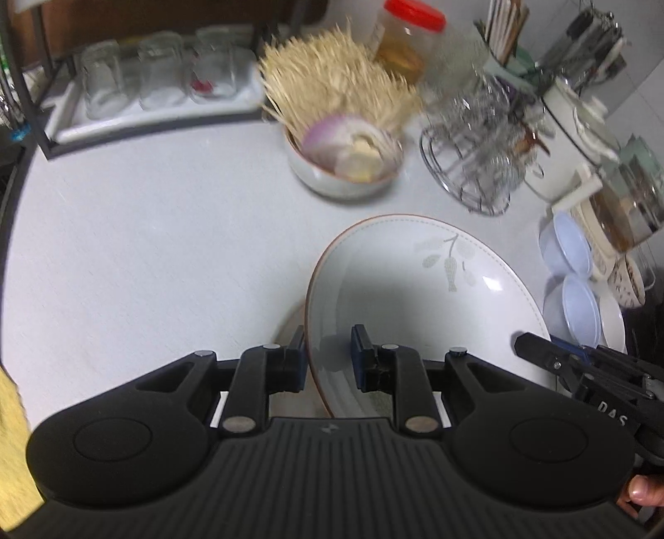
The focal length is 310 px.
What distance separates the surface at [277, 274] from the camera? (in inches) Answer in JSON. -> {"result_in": 10.5}
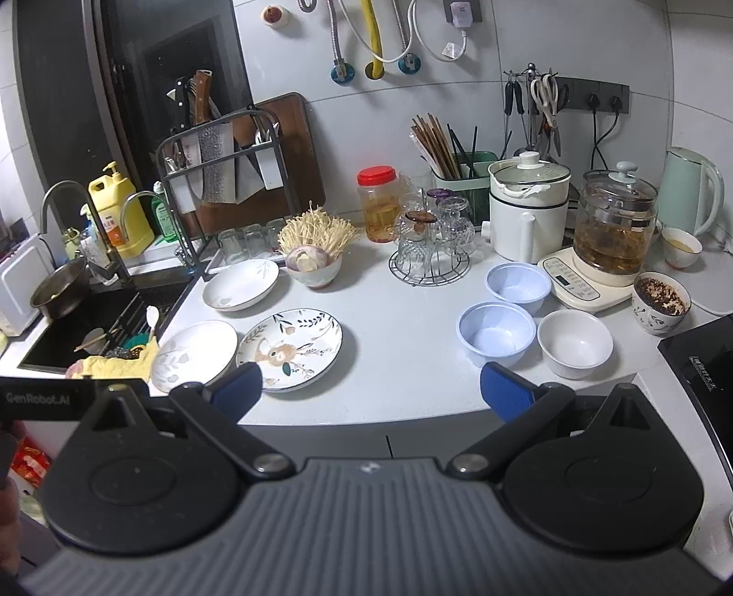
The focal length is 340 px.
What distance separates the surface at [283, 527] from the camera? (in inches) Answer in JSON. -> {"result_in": 1.5}
